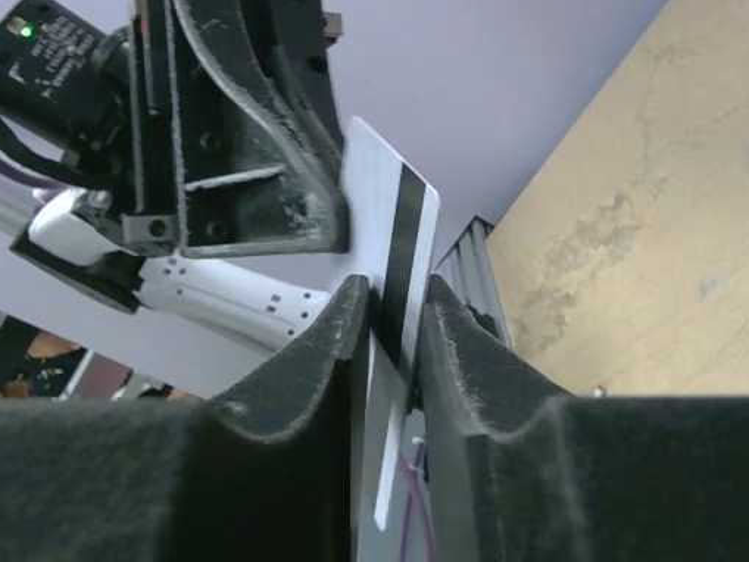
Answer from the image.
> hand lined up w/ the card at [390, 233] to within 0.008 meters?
Nope.
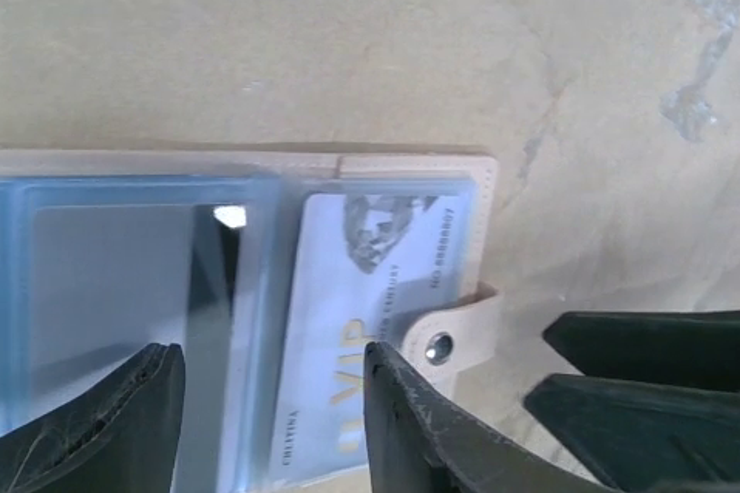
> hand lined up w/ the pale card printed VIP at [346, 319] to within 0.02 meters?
Nope.
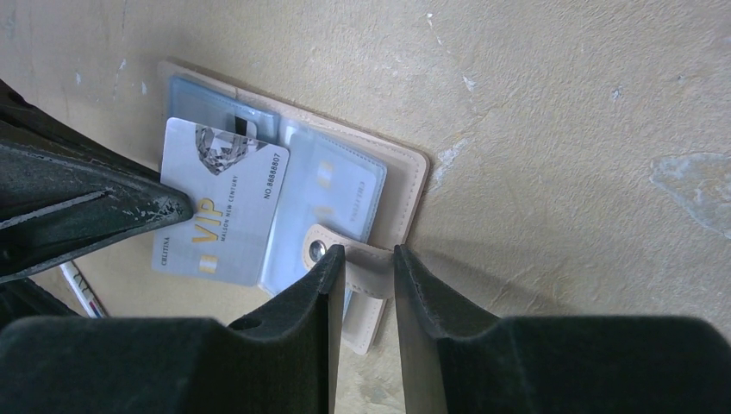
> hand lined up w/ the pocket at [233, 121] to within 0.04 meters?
Nope.
